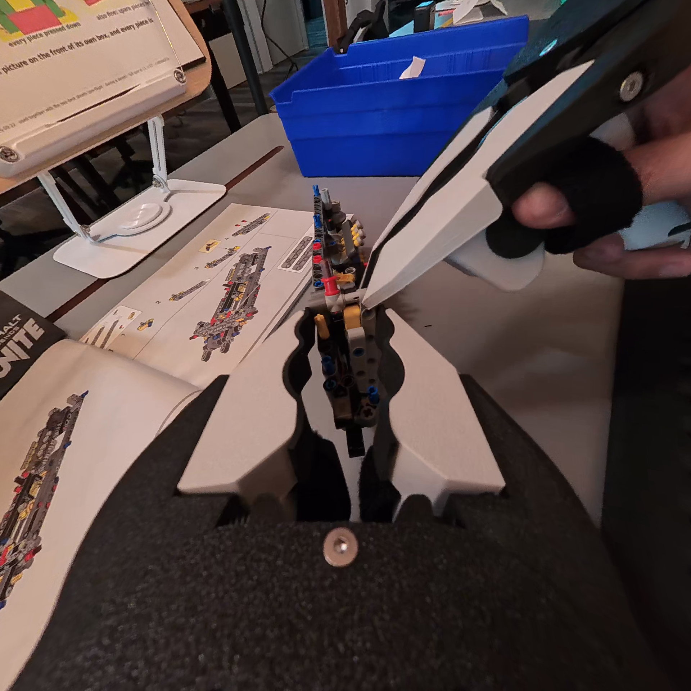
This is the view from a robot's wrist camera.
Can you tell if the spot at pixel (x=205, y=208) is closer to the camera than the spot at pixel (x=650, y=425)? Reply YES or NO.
NO
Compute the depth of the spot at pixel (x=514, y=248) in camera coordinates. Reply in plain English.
Somewhere near 119 millimetres.
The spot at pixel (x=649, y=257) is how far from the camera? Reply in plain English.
Maybe 134 millimetres.
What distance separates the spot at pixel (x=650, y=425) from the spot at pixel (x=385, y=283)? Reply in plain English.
Best guess: 165 millimetres.
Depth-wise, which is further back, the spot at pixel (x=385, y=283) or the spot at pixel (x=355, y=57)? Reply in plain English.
The spot at pixel (x=355, y=57) is the more distant one.
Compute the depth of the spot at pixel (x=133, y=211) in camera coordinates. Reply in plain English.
432 millimetres.
